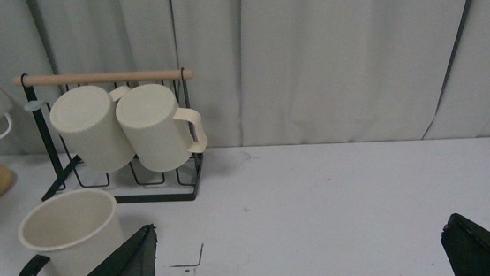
Query: Determine the physical width of the cup at column 154, row 123. (in centimeters) Return JSON.
Result: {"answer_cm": 9}
